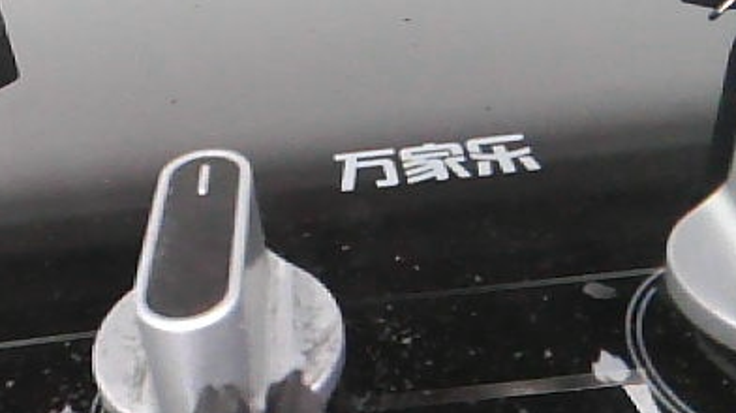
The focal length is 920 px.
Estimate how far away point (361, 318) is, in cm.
18.5
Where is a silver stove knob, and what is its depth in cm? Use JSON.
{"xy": [220, 314], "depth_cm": 13.0}
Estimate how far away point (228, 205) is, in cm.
15.0
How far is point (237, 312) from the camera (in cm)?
13.2
